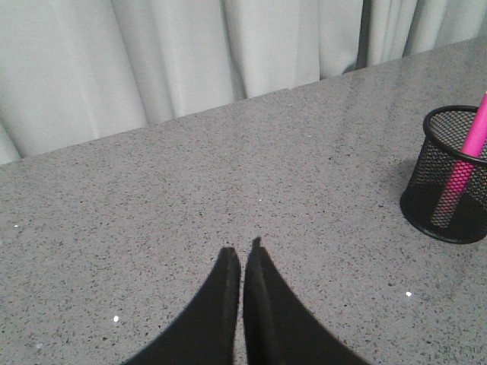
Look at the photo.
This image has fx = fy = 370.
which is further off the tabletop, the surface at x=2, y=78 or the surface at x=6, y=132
surface at x=2, y=78
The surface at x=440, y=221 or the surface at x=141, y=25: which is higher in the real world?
surface at x=141, y=25
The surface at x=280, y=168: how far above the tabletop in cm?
0.0
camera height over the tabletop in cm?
27.9
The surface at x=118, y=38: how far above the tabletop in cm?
11.9
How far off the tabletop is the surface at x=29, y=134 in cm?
1.7
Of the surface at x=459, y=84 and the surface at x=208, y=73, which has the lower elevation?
surface at x=459, y=84
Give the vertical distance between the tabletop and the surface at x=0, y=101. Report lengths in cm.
6.5
